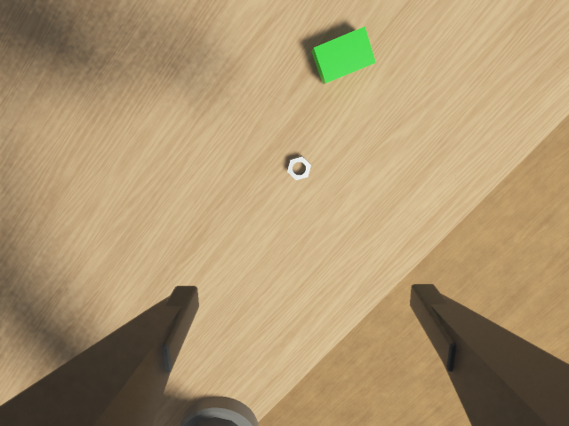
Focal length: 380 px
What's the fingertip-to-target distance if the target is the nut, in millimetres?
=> Roughly 220 mm
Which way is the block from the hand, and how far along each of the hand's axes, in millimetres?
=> Right by 37 mm; up by 101 mm; forward by 201 mm
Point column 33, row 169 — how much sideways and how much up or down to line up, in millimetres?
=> Left by 244 mm; up by 4 mm
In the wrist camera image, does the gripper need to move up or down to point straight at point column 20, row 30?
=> Up
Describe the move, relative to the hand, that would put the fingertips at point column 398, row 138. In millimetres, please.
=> Right by 94 mm; up by 34 mm; forward by 229 mm
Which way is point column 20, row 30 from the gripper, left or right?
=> Left
